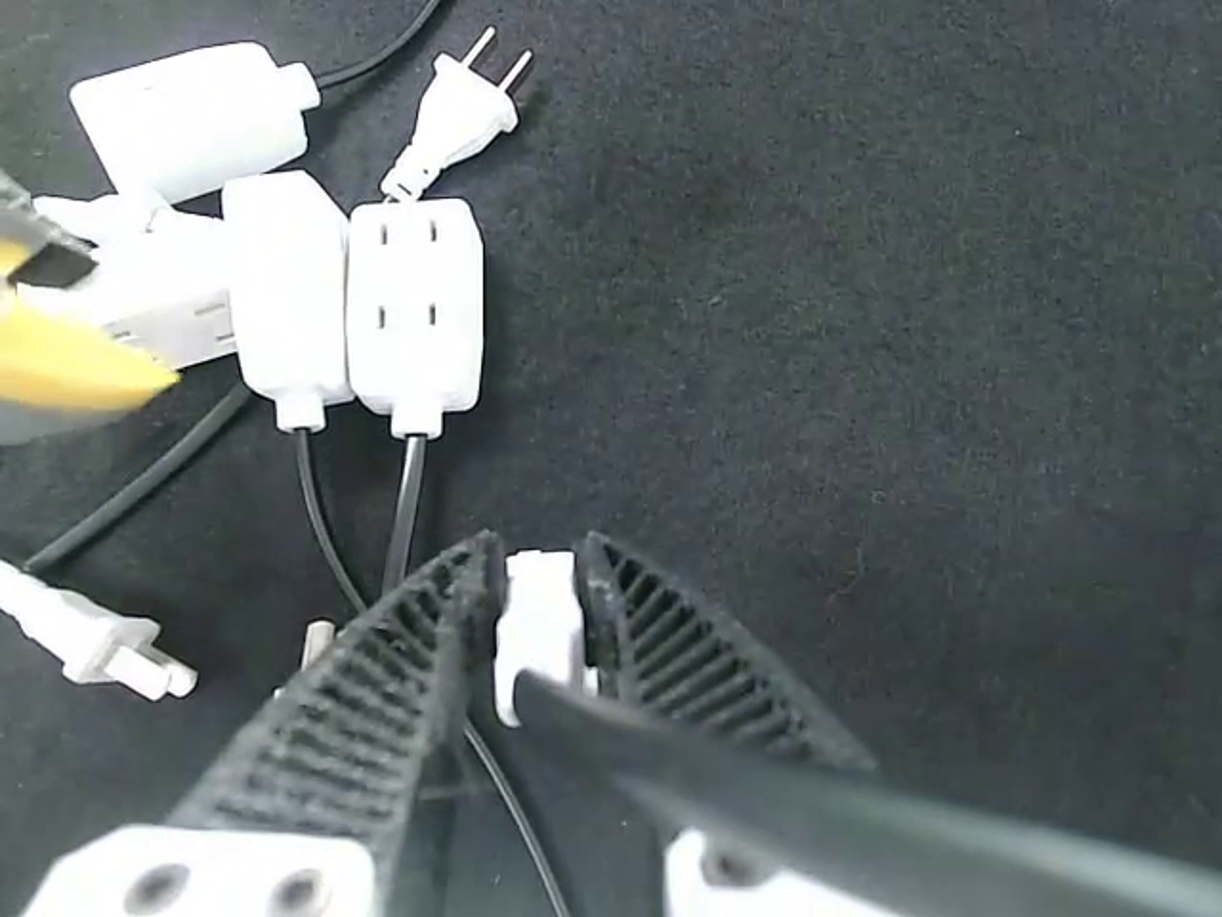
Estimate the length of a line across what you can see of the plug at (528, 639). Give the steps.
Real span ~ 1.2 cm
Edge pixels: (497, 639), (583, 639)
Span in pixels = 583 - 497 = 86 px
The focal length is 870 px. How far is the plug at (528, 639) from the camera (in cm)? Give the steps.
Distance = focal length * real span / span in pixels = 870 * 1.2 / 86 = 12.1 cm
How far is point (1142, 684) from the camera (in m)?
0.189
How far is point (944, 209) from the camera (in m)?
0.224
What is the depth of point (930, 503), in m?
0.202
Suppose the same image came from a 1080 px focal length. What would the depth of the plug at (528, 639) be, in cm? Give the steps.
Distance = focal length * real span / span in pixels = 1080 * 1.2 / 86 = 15.1 cm
